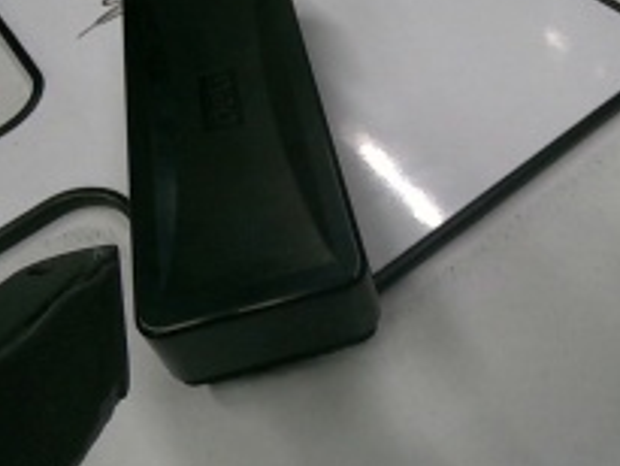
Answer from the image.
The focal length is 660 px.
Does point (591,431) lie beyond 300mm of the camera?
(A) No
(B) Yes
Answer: A
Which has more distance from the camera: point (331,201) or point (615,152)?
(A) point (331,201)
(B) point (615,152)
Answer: B
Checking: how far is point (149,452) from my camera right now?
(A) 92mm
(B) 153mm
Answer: B
